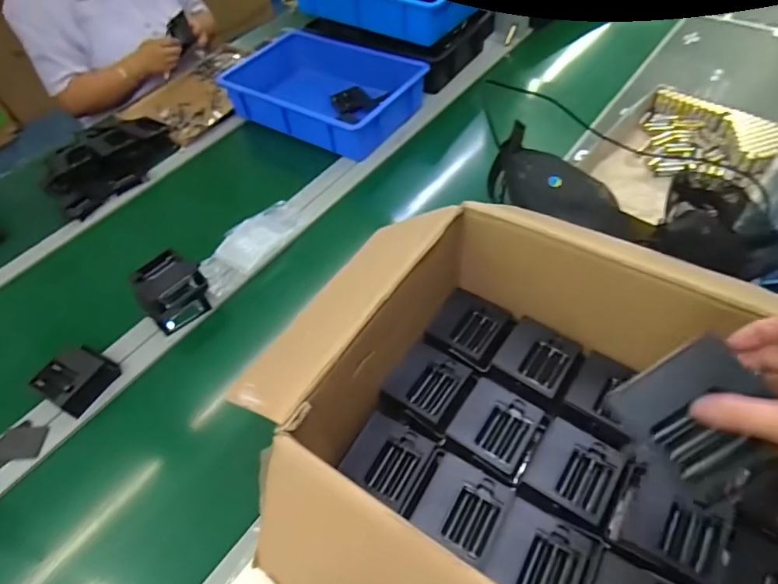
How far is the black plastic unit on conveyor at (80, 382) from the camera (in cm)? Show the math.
Opposite edges: (100, 353), (52, 402)
Actual size ≈ 10.3 cm
Apparent size = √((100 − 52)² + (402 − 353)²) = 69 px
Focal length ≈ 480 px
Depth = focal length × actual size / apparent size = 480 × 10.3 / 69 = 71.7 cm
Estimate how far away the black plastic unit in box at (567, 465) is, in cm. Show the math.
Opposite edges: (536, 447), (614, 492)
Actual size ≈ 9.6 cm
Apparent size = √((614 − 536)² + (492 − 447)²) = 90 px
Depth = focal length × actual size / apparent size = 480 × 9.6 / 90 = 51.2 cm
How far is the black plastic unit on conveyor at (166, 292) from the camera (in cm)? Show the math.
Opposite edges: (152, 259), (193, 320)
Actual size ≈ 12.0 cm
Apparent size = √((193 − 152)² + (320 − 259)²) = 73 px
Depth = focal length × actual size / apparent size = 480 × 12.0 / 73 = 78.9 cm
